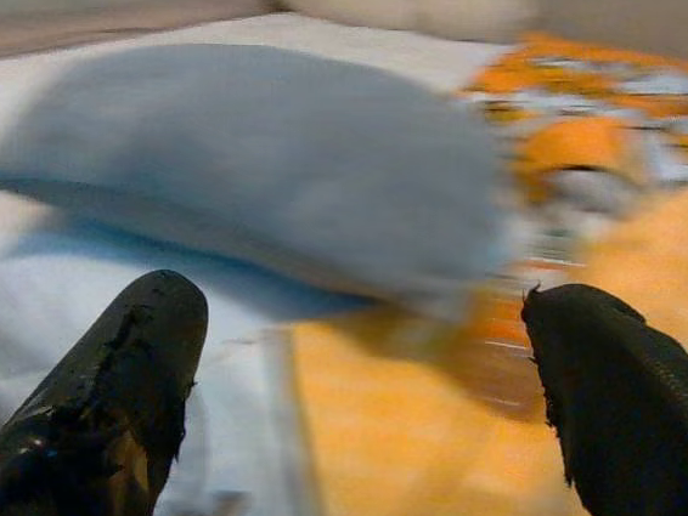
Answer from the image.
The range from the camera to the point at [146, 402] is 2.8 inches.
For the point at [586, 75] versus the point at [652, 255], the deeper object is the point at [586, 75].
Straight-line distance, the point at [586, 75] to the point at [652, 255]: 28.6 inches.
